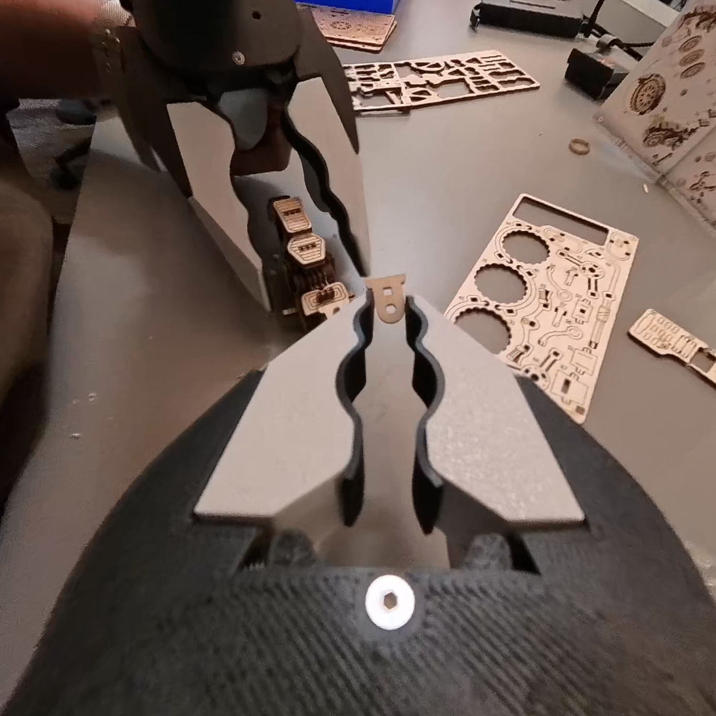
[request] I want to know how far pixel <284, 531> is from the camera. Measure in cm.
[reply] 6.5 cm
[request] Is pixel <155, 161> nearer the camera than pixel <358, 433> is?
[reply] No
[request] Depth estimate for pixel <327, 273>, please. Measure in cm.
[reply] 20.5 cm
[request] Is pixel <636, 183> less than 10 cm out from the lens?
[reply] No
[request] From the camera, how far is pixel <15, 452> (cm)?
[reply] 19.4 cm
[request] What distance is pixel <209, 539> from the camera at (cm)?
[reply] 6.5 cm
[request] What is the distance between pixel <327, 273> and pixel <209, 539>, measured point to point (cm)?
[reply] 15.8 cm
